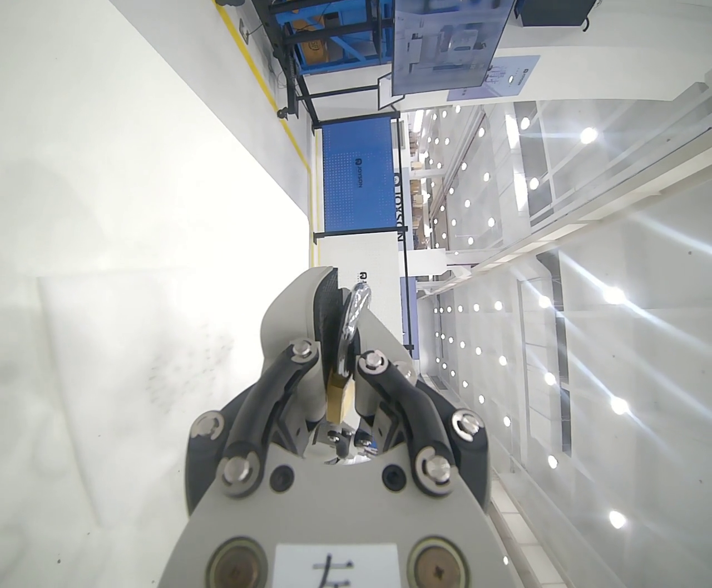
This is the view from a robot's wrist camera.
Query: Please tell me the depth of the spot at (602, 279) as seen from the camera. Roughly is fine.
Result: 152 in.
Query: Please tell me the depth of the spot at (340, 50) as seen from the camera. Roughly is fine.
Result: 96 in.
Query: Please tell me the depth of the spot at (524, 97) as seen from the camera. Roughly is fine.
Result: 109 in.
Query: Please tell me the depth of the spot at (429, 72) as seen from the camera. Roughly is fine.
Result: 83 in.
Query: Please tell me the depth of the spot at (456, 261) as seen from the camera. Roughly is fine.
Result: 246 in.
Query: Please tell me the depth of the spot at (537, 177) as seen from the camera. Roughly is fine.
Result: 182 in.
